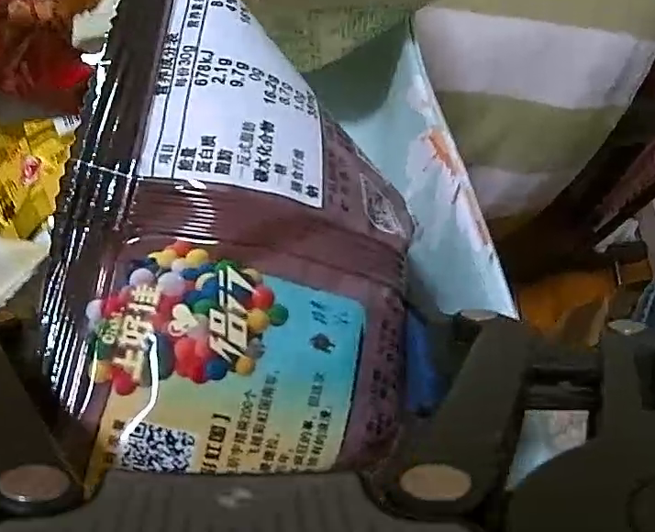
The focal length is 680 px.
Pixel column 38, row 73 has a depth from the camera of 20.8 centimetres.
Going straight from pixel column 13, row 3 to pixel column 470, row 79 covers 42.9 centimetres.
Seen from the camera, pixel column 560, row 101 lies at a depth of 55.9 centimetres.
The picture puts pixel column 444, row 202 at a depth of 18.8 centimetres.
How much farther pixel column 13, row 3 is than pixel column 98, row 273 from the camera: 8.6 centimetres.
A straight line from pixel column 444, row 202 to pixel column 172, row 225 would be 10.7 centimetres long.
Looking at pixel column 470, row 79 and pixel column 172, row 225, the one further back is pixel column 470, row 79.
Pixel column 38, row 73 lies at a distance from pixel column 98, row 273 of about 14.5 centimetres.
